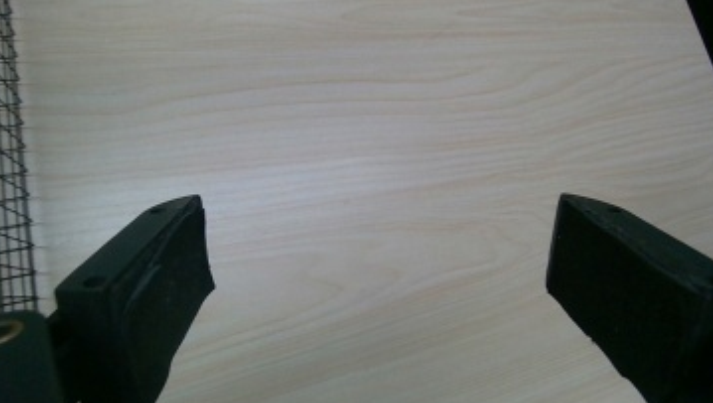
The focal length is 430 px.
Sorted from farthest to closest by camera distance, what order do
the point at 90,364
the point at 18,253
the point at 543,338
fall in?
the point at 543,338 > the point at 18,253 > the point at 90,364

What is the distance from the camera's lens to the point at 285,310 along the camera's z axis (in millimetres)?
245

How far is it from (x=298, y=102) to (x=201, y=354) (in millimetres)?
159

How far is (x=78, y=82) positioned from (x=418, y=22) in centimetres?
23.1

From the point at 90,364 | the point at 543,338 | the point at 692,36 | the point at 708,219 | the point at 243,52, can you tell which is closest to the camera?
the point at 90,364

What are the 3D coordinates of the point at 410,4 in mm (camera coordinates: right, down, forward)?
(40, -149, 323)

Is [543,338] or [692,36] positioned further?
[692,36]

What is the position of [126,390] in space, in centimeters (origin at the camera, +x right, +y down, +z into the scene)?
(-3.6, 2.9, 6.6)

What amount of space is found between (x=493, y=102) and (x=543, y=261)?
0.123m

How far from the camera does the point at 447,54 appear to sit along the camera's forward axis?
32.5 centimetres

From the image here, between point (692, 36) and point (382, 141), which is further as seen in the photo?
point (692, 36)

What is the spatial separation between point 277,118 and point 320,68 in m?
0.048

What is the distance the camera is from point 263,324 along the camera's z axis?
0.239 meters

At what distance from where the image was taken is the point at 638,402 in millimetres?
318

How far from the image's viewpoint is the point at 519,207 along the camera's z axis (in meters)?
0.318

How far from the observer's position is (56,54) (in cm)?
22.9

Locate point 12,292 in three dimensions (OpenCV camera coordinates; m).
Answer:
(-0.167, 0.045, 0.201)

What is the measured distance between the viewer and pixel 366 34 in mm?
304

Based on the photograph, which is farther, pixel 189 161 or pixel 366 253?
pixel 366 253

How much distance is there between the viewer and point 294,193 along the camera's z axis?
26.1 centimetres

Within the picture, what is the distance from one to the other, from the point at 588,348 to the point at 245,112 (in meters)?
0.286

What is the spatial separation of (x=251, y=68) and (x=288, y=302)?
146 mm

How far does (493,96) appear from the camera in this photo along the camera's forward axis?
1.089 feet
